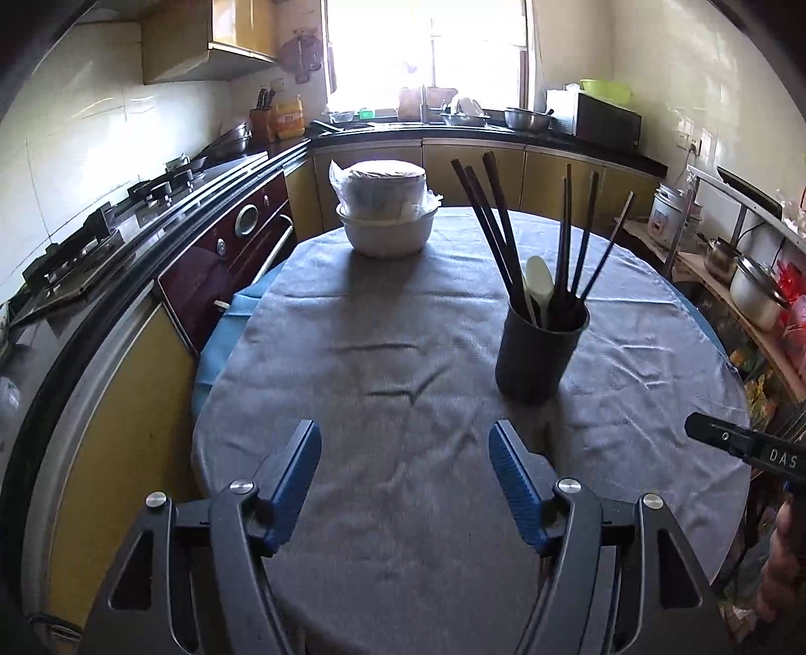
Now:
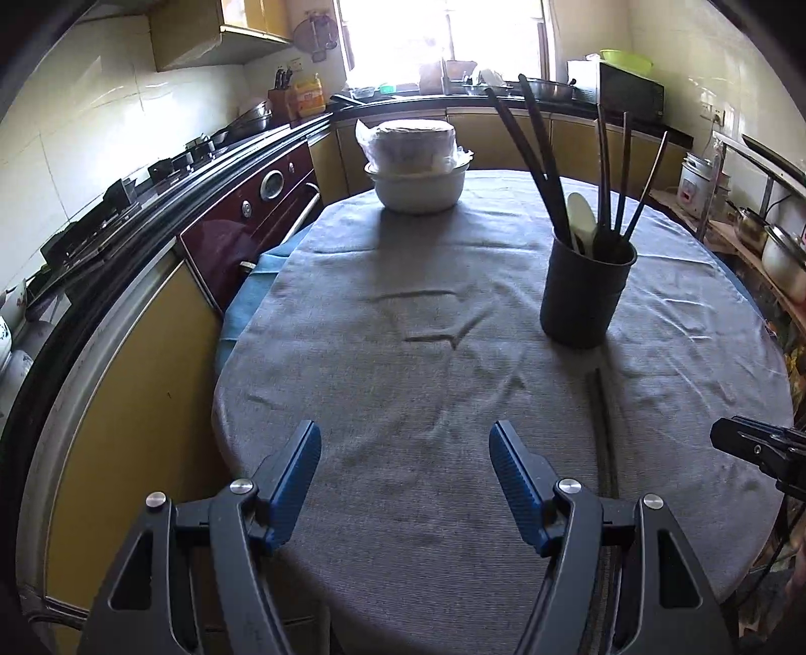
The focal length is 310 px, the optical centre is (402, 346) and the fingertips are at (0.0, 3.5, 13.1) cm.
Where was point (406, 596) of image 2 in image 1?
[372, 624]
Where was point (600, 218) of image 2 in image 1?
[557, 280]
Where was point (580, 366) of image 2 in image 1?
[530, 420]
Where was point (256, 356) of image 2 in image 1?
[231, 403]
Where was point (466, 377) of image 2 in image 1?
[422, 432]
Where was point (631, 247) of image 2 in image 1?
[586, 308]
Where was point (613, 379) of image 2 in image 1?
[561, 432]
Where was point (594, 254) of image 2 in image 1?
[548, 317]
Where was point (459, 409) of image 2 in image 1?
[415, 462]
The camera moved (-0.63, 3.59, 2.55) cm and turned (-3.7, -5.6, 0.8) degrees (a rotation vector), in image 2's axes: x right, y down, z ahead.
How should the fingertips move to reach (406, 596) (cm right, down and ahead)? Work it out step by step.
In image 1: (372, 624)
Lens distortion: too large to triangulate
Depth: about 15.3 cm
Right of the camera: about 0.2 cm
Down from the camera: about 16.3 cm
From the fingertips = (right, down, depth) - fingertips = (0.2, 16.3, 15.3) - (0.0, 3.5, 13.1) = (0.2, 12.8, 2.2) cm
Between the fingers? no
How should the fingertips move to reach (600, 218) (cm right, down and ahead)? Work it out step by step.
In image 1: (557, 280)
Lens distortion: too large to triangulate
Depth: about 23.3 cm
Right of the camera: about 18.8 cm
Down from the camera: about -12.1 cm
From the fingertips = (right, down, depth) - fingertips = (18.8, -12.1, 23.3) - (0.0, 3.5, 13.1) = (18.8, -15.6, 10.2) cm
Between the fingers? no
